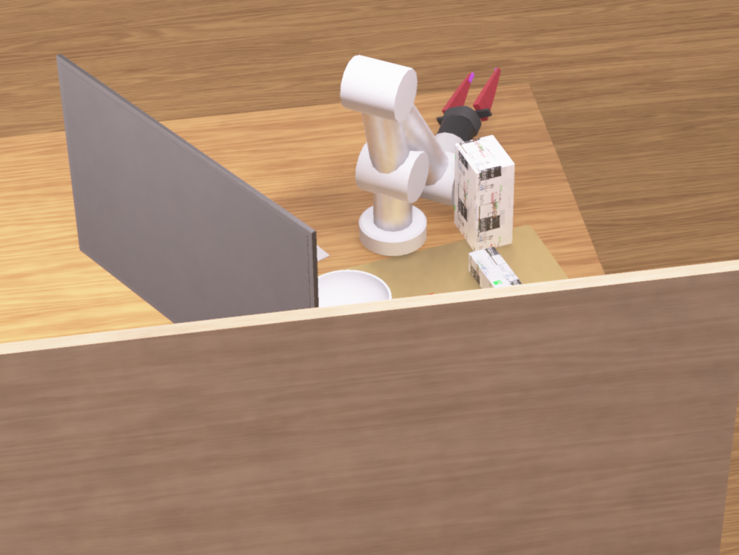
Query: Report the depth value at the point at (511, 200). In m, please. Reply in plain English.
Result: The camera is 3.54 m from the point at (511, 200).
Query: What's the camera's distance to the box at (483, 193) in m? Reply in plain English.
Result: Approximately 3.51 m.
Query: How far from the camera would you say the monitor at (177, 214) is in m? Reply in plain English.
Result: 3.16 m from the camera.
Query: Guess how far the point at (278, 405) is from the lens. In m, please. Reply in plain English.
Result: Approximately 2.77 m.
Query: I'm trying to tell which is farther from the camera, the point at (432, 90) or the point at (432, 152). Reply in plain English.
Result: Looks like the point at (432, 90).
Query: Of the point at (690, 355) and the point at (226, 73), which is a longer way from the camera? Reply in plain English.
Result: The point at (226, 73).
Query: Looking at this photo, what's the depth of the point at (122, 55) in m? Reply in plain English.
Result: The camera is 5.55 m from the point at (122, 55).
Query: What distance separates the monitor at (177, 214) from the box at (483, 193) in m? Reply in plain English.
Result: Around 0.58 m, point to point.
